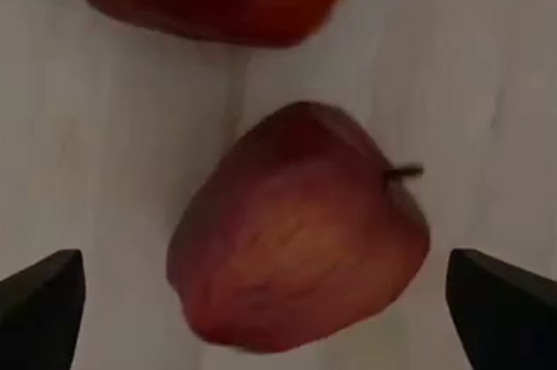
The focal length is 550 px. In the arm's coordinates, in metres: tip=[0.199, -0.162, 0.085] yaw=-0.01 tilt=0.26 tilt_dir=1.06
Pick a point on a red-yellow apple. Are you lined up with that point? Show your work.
Red-yellow apple: pixel (299, 243)
Going straight down, the gripper lands at: (244, 236)
Gap right in the image ≈ 0.015 m
Gap up in the image ≈ -0.002 m
Image right, in the arm's axes = (cos(yaw), sin(yaw)) = (cos(-0.01), sin(-0.01)) = (1.000, -0.010)
Image up, in the arm's axes = (-sin(yaw), cos(yaw)) = (0.010, 1.000)
Move = gap right · image right + gap up · image up = 0.015 · (1.000, -0.010) + (-0.002) · (0.010, 1.000) = (0.015, -0.002) m
Target = tip + move = (0.199, -0.162) + (0.015, -0.002) = (0.214, -0.164) m
Length of the move = √(0.015² + (-0.002)²) = 0.015 m
Lined up (within 0.02 m)? 0.015 < 0.02, so yes
